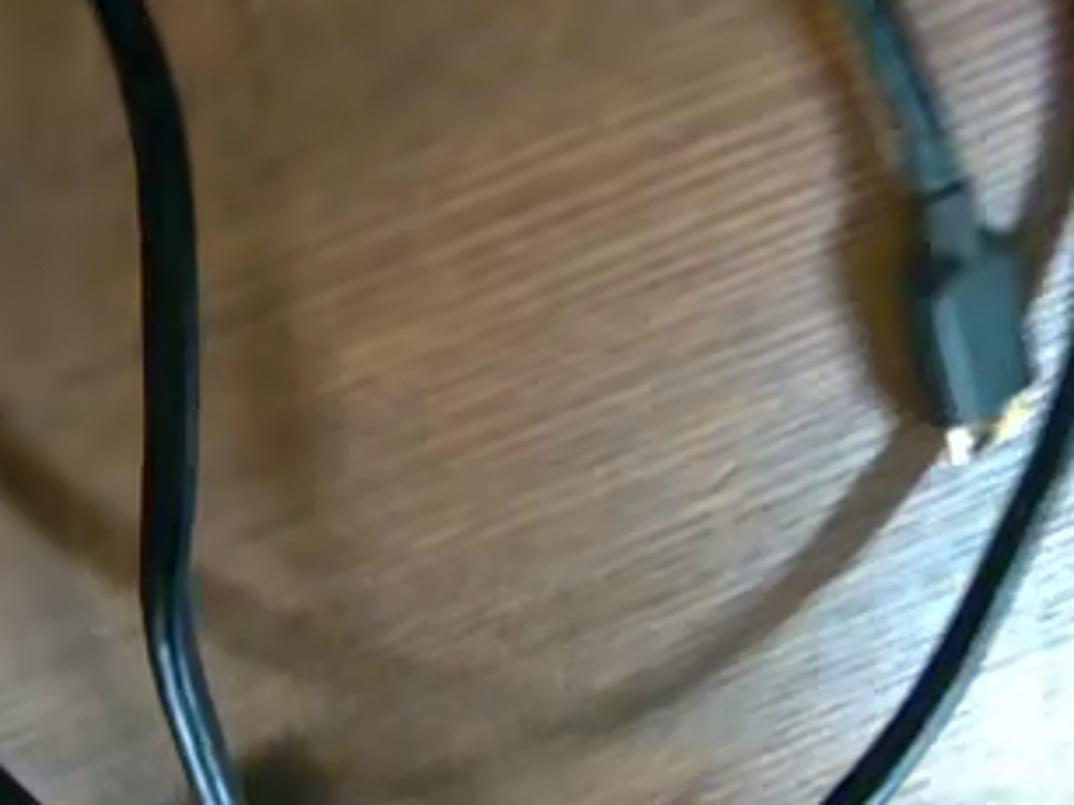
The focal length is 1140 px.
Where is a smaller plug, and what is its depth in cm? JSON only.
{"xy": [967, 285], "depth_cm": 15.2}
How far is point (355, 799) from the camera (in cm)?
16.6
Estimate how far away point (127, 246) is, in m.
0.141
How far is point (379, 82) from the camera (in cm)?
13.9
